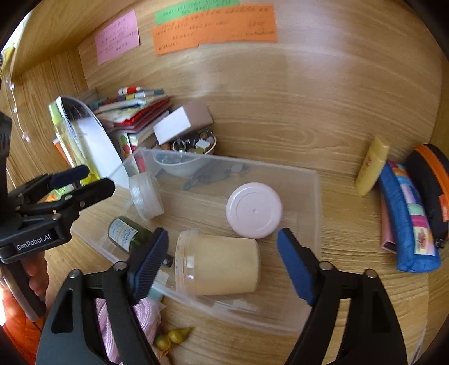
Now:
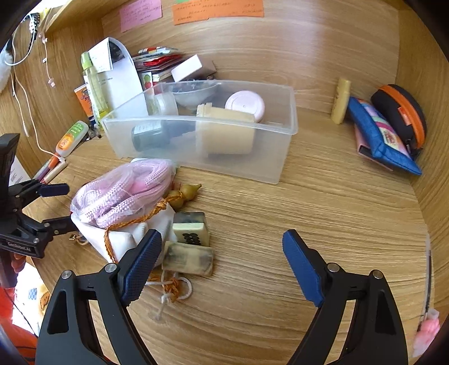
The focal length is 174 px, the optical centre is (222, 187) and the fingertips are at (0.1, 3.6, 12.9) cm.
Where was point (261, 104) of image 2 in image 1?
[277, 205]
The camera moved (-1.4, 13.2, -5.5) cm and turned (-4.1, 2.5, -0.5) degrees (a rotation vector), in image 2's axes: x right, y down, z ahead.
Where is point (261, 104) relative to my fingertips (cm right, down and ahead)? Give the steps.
Match in image 1: (277, 205)
Lens distortion: too large to triangulate
Depth ≈ 23.3 cm
Right of the camera ≈ 5.9 cm
Down from the camera ≈ -12.3 cm
From the fingertips = (right, down, depth) - fingertips = (5.9, -12.3, 23.3) - (0.1, 3.6, 12.9) = (5.8, -15.9, 10.4) cm
Would closing now pinch that exact spot? no
